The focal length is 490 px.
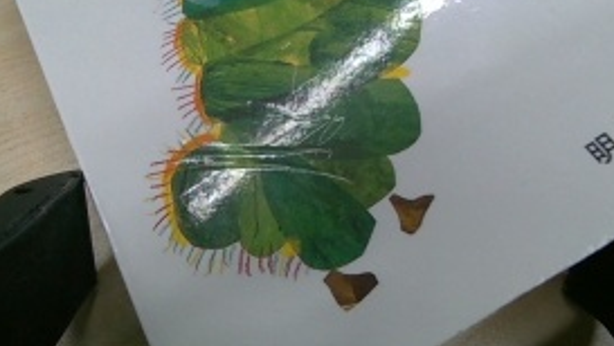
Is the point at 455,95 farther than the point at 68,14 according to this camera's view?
No

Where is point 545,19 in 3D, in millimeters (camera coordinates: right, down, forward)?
(40, -26, 82)

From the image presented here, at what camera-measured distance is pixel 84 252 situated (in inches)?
3.21

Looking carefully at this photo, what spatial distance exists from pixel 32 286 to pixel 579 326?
0.319 ft

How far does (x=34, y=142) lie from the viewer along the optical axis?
10.9 cm

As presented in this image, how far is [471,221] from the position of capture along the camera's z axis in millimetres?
67

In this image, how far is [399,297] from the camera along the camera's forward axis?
0.067 metres

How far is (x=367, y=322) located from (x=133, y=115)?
0.167 ft

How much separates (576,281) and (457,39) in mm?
54

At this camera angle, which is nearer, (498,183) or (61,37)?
(498,183)

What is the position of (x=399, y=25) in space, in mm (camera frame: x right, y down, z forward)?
(14, -23, 77)

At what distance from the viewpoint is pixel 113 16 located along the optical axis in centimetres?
9.0

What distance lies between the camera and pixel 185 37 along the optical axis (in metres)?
0.085

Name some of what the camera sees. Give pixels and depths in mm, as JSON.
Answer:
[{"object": "book", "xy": [441, 122], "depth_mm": 72}]

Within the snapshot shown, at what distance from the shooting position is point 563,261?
0.212ft

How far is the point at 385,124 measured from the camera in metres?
0.073

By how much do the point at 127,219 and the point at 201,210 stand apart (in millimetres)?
13
